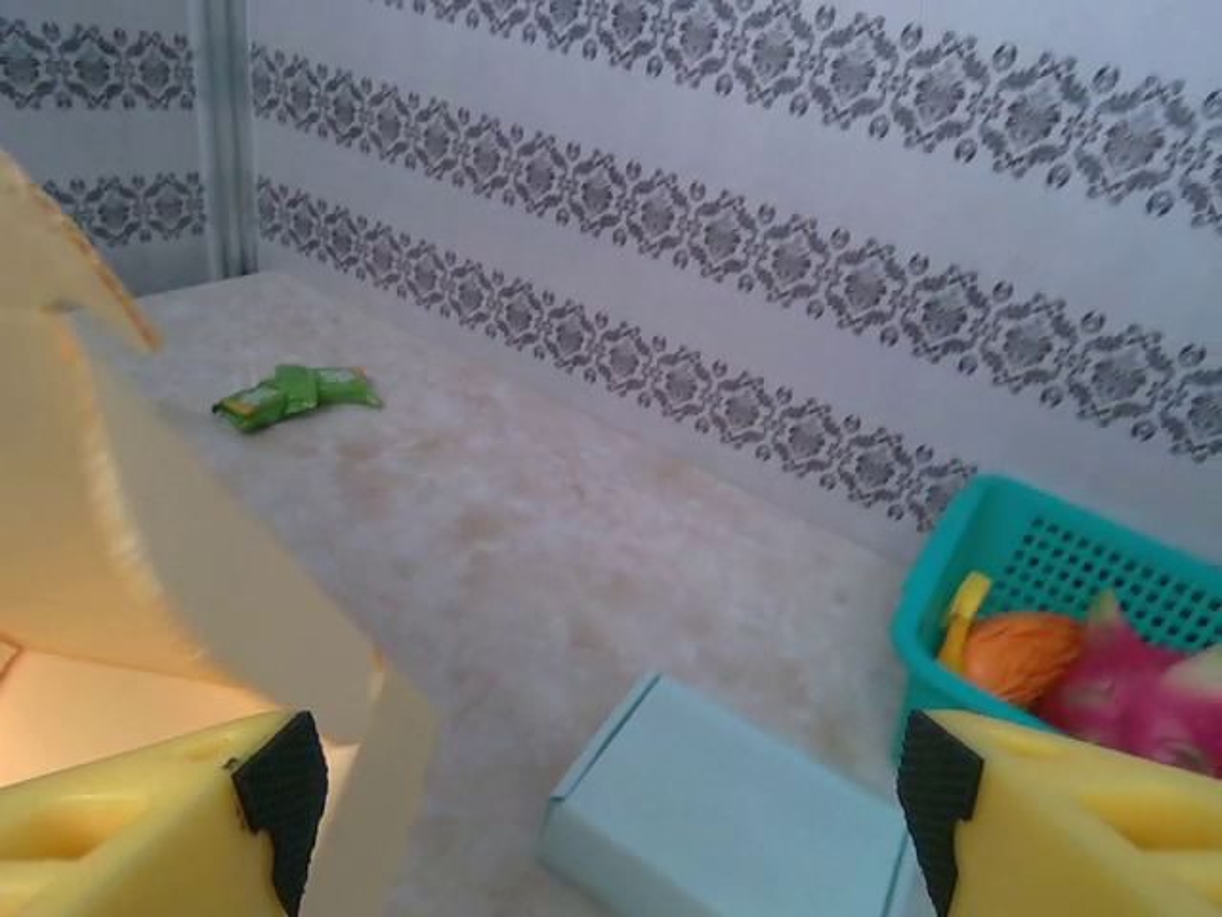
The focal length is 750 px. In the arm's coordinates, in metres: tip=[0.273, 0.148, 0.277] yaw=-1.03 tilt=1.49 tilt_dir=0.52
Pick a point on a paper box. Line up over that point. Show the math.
Paper box: pixel (684, 812)
Spot straight below the gripper: below the picture
Error right in the picture ~ 0.077 m
Error up in the picture ~ 0.153 m
Picture right, in the arm's axes = (cos(yaw), sin(yaw)) = (cos(-1.03), sin(-1.03)) = (0.515, -0.857)
Picture up, in the arm's axes = (-sin(yaw), cos(yaw)) = (0.857, 0.515)
Move = error right * picture right + error up * picture up = 0.077 * (0.515, -0.857) + 0.153 * (0.857, 0.515) = (0.171, 0.013) m
New position = tip + move = (0.273, 0.148) + (0.171, 0.013) = (0.444, 0.161) m
Distance to move = sqrt(0.171**2 + 0.013**2) = 0.171 m
Lined up already (within 0.02 m)? 0.171 >= 0.02, so no
